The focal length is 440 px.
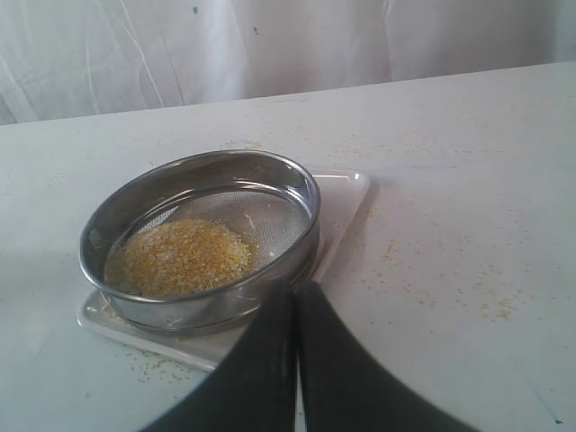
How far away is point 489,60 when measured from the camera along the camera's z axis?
71.2cm

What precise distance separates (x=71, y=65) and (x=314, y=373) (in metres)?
0.95

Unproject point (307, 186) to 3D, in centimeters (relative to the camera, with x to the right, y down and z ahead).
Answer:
(1.8, -1.0, 39.9)

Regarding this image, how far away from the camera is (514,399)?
258 millimetres

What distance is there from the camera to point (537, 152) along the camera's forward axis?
457 millimetres

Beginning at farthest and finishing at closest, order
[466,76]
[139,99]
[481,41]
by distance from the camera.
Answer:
[139,99] > [481,41] > [466,76]

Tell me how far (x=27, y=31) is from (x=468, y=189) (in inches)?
33.42

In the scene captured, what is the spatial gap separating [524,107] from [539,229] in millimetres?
235

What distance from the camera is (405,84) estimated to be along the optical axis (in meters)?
0.67

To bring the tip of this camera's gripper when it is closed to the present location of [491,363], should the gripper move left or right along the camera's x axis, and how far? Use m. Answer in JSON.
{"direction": "right", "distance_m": 0.126}

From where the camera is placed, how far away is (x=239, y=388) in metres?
0.07

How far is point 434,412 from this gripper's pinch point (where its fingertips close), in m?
0.06

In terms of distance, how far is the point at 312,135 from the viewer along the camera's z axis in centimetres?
58.7

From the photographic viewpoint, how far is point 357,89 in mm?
688

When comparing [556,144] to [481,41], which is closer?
[556,144]

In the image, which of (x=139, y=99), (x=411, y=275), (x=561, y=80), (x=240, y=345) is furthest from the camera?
(x=139, y=99)

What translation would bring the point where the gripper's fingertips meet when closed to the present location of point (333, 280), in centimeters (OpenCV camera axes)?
(3.6, 3.4, 24.1)

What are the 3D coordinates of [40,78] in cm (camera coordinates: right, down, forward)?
(-49.7, -23.9, 90.2)

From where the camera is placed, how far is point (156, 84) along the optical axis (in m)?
0.86

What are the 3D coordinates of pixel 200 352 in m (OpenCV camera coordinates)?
(-0.063, 0.112, 0.323)

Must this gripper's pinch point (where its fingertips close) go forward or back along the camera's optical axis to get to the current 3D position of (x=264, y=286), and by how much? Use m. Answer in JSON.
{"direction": "forward", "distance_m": 0.201}

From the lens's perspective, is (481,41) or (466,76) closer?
(466,76)

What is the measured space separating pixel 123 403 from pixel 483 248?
29.2 cm

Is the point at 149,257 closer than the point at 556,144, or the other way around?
the point at 149,257

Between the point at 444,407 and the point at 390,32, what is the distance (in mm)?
595

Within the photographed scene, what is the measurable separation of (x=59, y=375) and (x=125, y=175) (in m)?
0.31

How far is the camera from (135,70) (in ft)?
2.80
